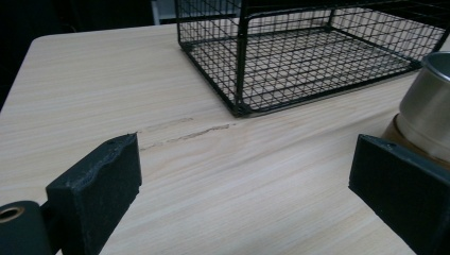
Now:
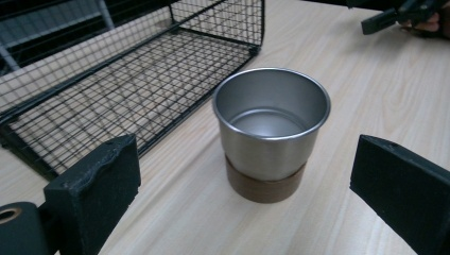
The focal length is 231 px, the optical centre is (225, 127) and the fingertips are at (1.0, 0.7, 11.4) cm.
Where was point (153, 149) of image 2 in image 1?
[299, 107]
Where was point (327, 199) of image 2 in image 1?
out of view
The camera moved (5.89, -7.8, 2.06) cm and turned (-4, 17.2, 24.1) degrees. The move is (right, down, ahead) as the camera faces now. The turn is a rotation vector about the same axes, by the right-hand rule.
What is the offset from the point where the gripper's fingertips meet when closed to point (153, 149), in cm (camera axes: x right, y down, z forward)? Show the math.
Same point in image 1: (299, 107)
Lens distortion: small
Corrected for the turn = (299, 107) rotated by (4, -17.2, -24.1) degrees = (212, 79)
Parallax in y = 79 - 149 = -70 px
Pixels from centre = 79 - 127 = -48 px
Depth = (focal length * move down - pixels from centre * move ahead) / parallax = (231 * (-7.8) - (-48) * 2.06) / (-70) = (-1801.8 - (-98.88)) / (-70) = -1702.92 / (-70) = 24.3 cm
Right of the camera = (x - centre x) * depth / focal length = (153 - 225) * 24.3 / 231 = -7.6 cm
Down from the camera = (y - centre y) * depth / focal length = (149 - 127) * 24.3 / 231 = 2.3 cm
From the fingertips = (right, down, depth) - fingertips = (-7.6, 2.3, 24.3) - (1.0, 0.7, 11.4) = (-8.6, 1.6, 12.9) cm
Would the fingertips close on that exact spot? no
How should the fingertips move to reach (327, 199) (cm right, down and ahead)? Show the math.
Same point in image 1: out of view, so can't triangulate
Estimated depth: about 19.1 cm
Right of the camera = (x - centre x) * depth / focal length = (327 - 225) * 19.1 / 231 = 8.4 cm
Down from the camera = (y - centre y) * depth / focal length = (199 - 127) * 19.1 / 231 = 6.0 cm
From the fingertips = (right, down, depth) - fingertips = (8.4, 6.0, 19.1) - (1.0, 0.7, 11.4) = (7.4, 5.3, 7.7) cm
Would the fingertips close on that exact spot? no
